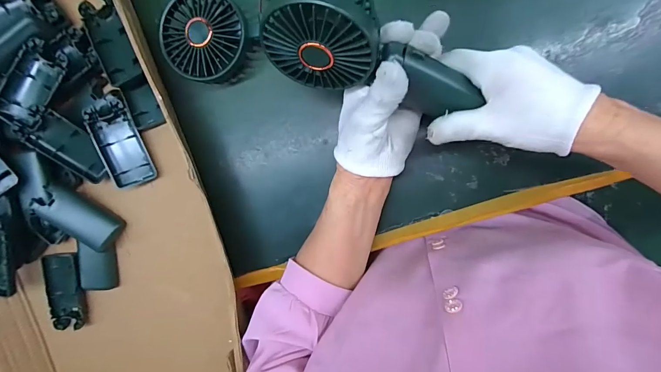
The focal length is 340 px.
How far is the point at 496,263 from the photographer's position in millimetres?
284

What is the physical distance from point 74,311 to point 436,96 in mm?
494

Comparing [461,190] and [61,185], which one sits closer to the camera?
[461,190]

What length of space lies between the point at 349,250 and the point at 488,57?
0.21 m

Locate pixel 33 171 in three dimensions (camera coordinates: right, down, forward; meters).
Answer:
(-0.337, -0.016, 0.391)

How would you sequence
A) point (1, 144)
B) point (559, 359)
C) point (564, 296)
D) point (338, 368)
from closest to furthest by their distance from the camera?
point (559, 359)
point (564, 296)
point (338, 368)
point (1, 144)

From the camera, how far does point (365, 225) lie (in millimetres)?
336

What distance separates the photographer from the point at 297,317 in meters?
0.32

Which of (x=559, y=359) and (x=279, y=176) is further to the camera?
(x=279, y=176)

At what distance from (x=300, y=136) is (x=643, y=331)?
1.020ft

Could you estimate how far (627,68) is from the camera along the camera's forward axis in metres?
0.32

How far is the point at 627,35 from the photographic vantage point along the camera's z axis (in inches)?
12.62

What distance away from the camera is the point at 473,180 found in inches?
14.02

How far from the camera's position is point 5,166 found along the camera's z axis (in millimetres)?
381

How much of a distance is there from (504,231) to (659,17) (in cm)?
24.0

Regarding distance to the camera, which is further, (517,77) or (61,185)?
(61,185)

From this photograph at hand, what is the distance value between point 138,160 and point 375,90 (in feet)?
0.94

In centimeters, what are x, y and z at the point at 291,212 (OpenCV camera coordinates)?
(-4.4, 3.0, 38.9)

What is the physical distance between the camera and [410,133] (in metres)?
0.32

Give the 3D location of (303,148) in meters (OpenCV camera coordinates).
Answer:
(-0.030, -0.041, 0.378)

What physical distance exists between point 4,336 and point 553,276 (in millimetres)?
588

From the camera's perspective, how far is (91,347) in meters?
0.44

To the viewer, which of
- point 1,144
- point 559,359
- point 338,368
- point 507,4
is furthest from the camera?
point 1,144
